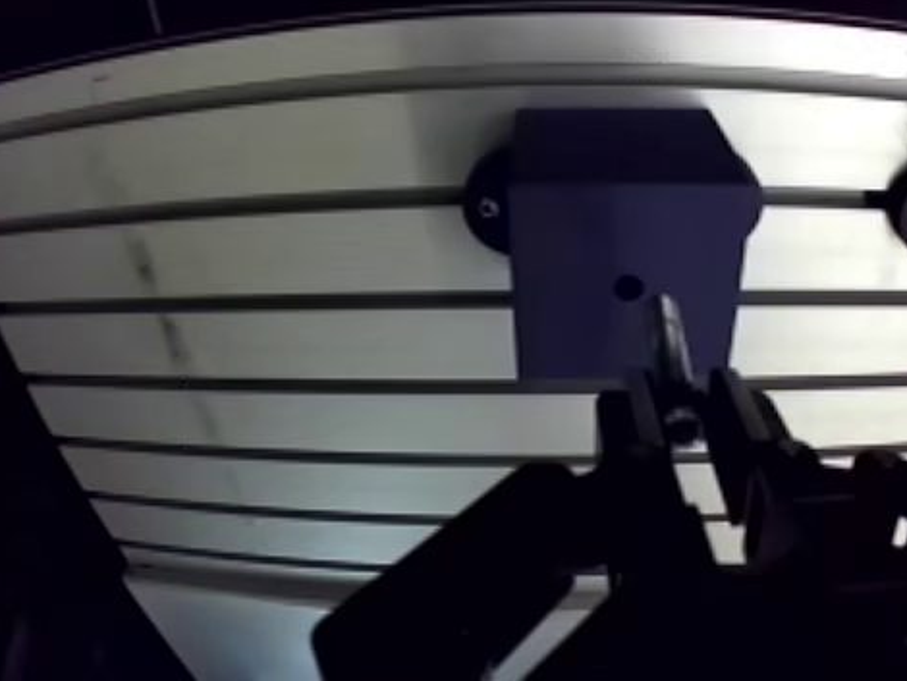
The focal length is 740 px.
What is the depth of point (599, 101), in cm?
27.1
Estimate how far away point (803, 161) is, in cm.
28.2
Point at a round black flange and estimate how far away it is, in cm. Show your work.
Location: (485, 197)
Opposite edges: (484, 243), (487, 154)
Apparent size = √((487 − 484)² + (243 − 154)²) = 89 px
True size ≈ 3.5 cm
Depth = focal length × true size ÷ apparent size = 740 × 3.5 ÷ 89 = 29.1 cm
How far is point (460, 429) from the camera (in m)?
0.370
